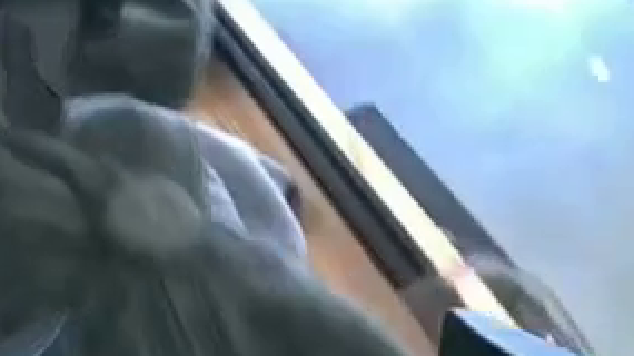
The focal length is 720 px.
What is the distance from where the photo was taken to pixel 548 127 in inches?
69.74

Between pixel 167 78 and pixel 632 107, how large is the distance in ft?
5.06

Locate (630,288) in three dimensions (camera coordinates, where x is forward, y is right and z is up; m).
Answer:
(1.478, 0.589, -0.214)

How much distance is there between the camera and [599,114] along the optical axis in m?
1.80

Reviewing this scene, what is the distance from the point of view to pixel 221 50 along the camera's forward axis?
54.7cm

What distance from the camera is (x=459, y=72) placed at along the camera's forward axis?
75.33 inches

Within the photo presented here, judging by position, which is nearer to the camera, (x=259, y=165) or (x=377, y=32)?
(x=259, y=165)

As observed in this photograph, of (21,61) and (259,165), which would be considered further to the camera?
(259,165)

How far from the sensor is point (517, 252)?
1.54 m

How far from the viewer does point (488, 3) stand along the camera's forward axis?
6.863ft

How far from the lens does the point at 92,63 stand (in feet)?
1.58

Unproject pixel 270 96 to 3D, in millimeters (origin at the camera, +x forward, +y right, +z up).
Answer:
(510, -35, 56)

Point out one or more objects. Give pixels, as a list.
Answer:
- cap (143, 294)

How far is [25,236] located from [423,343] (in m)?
0.29

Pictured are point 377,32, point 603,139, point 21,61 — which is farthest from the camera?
point 377,32

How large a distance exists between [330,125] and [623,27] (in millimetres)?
1724

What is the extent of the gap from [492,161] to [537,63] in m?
0.36

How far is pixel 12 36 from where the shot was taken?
15.0 centimetres
